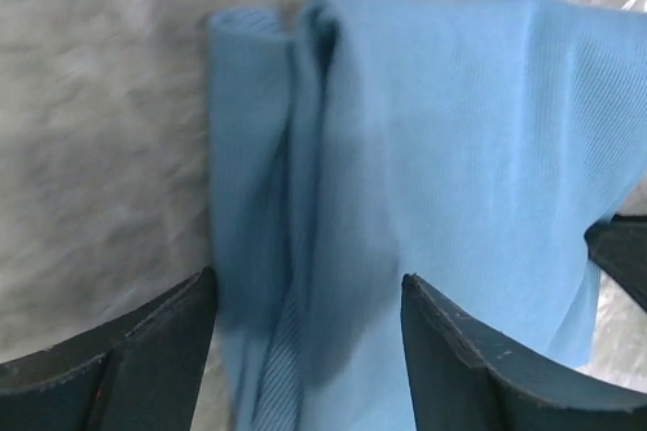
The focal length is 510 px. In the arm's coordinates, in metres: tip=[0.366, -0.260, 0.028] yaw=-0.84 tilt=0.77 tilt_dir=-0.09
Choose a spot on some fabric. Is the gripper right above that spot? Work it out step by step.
Fabric: pixel (445, 139)
Going straight down, the gripper lands at: (304, 283)
Offset right in the image ~ 0.055 m
Offset up in the image ~ 0.036 m
Image right, in the arm's axes = (cos(yaw), sin(yaw)) = (cos(-0.84), sin(-0.84)) = (0.667, -0.745)
Image up, in the arm's axes = (-sin(yaw), cos(yaw)) = (0.745, 0.667)
Move = offset right * image right + offset up * image up = 0.055 * (0.667, -0.745) + 0.036 * (0.745, 0.667) = (0.064, -0.017) m
Goal = tip + move = (0.366, -0.260) + (0.064, -0.017) = (0.430, -0.277) m
Distance to move = sqrt(0.064**2 + (-0.017)**2) = 0.066 m
Lined up (within 0.02 m)? 0.066 >= 0.02, so no
